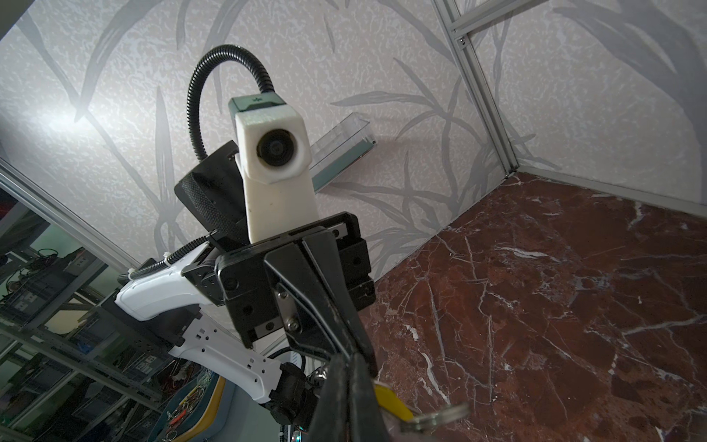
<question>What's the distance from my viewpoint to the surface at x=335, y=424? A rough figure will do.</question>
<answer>6 cm</answer>
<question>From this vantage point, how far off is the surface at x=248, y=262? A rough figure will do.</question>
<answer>15 cm</answer>
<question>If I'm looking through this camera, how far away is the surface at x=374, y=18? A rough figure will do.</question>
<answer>59 cm</answer>
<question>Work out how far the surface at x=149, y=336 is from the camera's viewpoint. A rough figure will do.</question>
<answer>38 cm</answer>
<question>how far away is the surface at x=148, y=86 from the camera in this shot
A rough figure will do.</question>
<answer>57 cm</answer>
